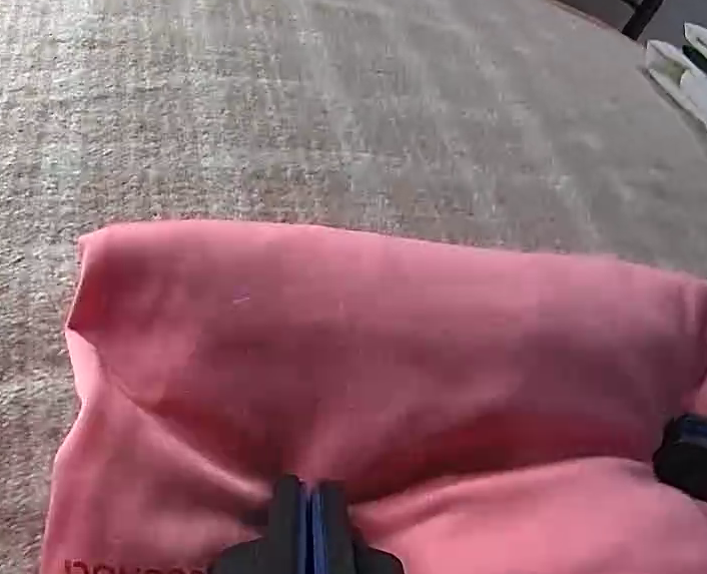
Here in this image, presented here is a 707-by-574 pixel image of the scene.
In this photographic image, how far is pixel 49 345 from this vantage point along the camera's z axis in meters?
0.13

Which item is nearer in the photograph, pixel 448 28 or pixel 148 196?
pixel 148 196

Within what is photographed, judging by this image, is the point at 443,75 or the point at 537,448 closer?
the point at 537,448

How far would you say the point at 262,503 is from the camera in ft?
0.37

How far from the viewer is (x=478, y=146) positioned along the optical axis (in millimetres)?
237

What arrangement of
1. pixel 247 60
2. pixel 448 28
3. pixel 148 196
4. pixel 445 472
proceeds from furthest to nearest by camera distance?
pixel 448 28 > pixel 247 60 > pixel 148 196 > pixel 445 472

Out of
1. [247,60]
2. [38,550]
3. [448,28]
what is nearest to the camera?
[38,550]

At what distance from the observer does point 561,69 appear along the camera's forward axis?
1.088 feet

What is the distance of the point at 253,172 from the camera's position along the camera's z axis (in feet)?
0.59

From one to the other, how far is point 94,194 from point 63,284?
31 mm

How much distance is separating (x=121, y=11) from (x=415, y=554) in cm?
21.7

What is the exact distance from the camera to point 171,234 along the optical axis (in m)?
0.12

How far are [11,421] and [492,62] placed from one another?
27.2 centimetres

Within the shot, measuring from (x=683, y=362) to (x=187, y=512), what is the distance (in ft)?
0.45

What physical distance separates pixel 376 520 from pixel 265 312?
1.88 inches

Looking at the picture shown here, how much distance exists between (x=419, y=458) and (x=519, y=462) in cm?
2.4

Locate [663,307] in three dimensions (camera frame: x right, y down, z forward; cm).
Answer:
(8.6, 0.4, 15.5)

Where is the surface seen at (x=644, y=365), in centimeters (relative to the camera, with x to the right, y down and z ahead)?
(7.5, 1.8, 14.5)

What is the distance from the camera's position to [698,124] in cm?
40.7

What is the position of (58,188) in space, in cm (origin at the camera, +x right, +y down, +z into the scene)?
(-7.9, -2.8, 15.2)

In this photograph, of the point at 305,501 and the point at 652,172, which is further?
the point at 652,172

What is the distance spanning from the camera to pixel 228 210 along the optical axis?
0.17 meters

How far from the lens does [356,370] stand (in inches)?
4.89
